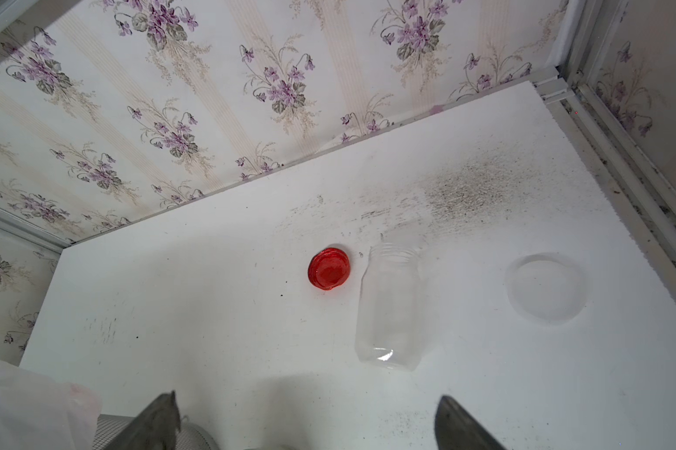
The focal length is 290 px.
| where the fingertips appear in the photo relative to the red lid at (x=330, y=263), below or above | below |
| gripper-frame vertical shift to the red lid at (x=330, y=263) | 0.135 m down |
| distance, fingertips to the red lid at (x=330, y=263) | 0.354 m |
